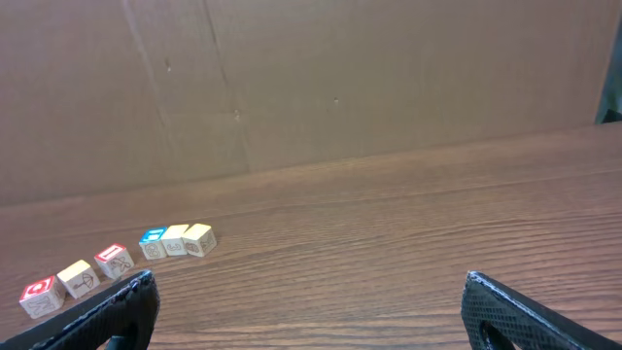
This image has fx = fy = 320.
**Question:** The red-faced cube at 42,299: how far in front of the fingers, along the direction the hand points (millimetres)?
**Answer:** 198

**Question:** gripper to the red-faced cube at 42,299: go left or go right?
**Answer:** left

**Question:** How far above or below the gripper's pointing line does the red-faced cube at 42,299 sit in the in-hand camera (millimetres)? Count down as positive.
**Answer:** 216

